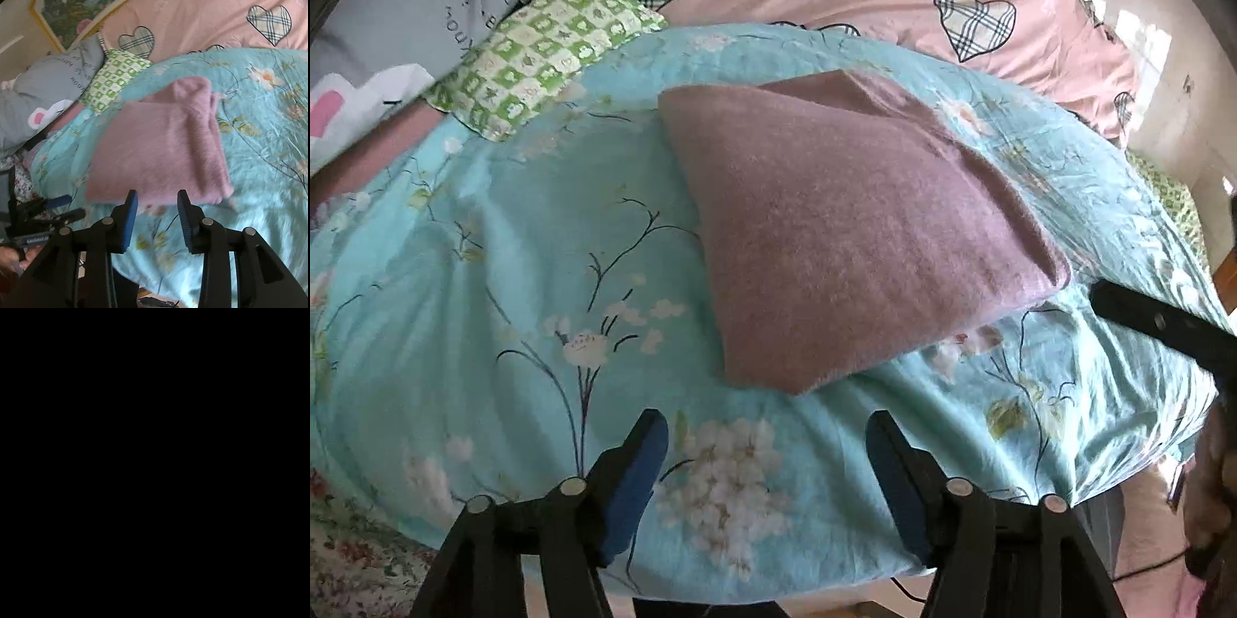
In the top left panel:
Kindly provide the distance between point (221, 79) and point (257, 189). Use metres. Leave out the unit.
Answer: 0.321
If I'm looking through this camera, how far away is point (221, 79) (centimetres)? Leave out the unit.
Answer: 34.2
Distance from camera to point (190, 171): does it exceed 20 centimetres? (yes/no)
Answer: No.
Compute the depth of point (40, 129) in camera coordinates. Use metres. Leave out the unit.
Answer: 0.453
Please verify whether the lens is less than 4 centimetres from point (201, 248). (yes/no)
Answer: No.
